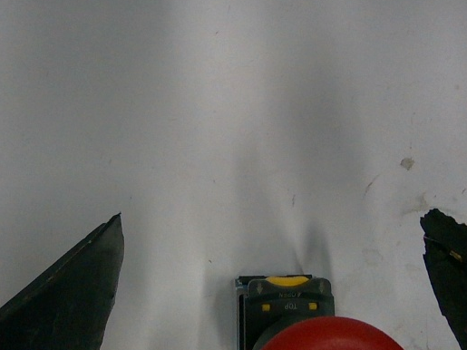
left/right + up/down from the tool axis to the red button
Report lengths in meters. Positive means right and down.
(0.009, 0.007)
